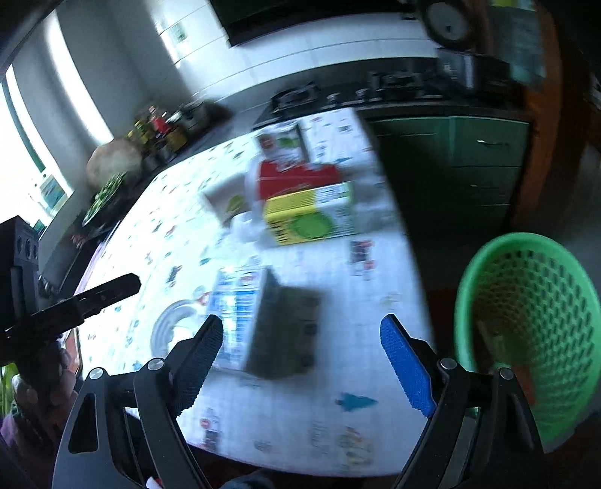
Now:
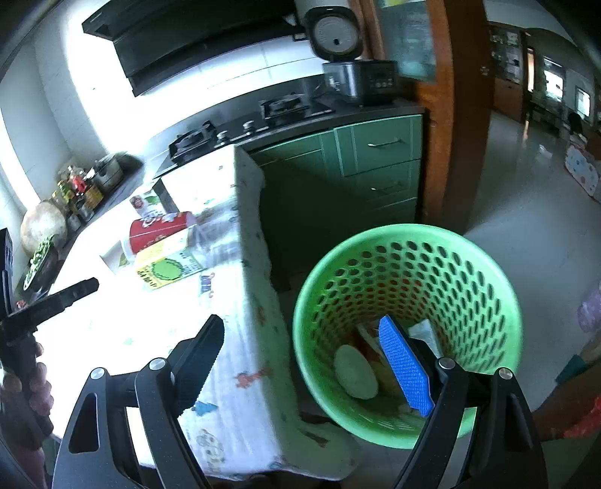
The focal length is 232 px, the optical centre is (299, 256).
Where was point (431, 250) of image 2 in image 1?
[553, 266]
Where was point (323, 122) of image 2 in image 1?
[438, 107]
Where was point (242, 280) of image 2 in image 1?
[409, 256]
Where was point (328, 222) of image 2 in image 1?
[425, 208]
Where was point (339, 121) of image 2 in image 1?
[453, 110]
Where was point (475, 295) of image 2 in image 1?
[574, 319]
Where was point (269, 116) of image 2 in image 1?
[382, 88]
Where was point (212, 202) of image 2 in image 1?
[347, 161]
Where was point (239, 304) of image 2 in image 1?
[405, 282]
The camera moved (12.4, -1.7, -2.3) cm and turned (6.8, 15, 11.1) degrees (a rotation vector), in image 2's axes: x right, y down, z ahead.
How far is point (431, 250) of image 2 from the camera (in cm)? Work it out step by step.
Same point in image 1: (553, 266)
Lens distortion: too large to triangulate
Depth ≈ 29.3 cm
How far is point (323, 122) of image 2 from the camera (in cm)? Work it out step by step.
Same point in image 1: (438, 107)
Lens distortion: too large to triangulate
Depth ≈ 69.5 cm
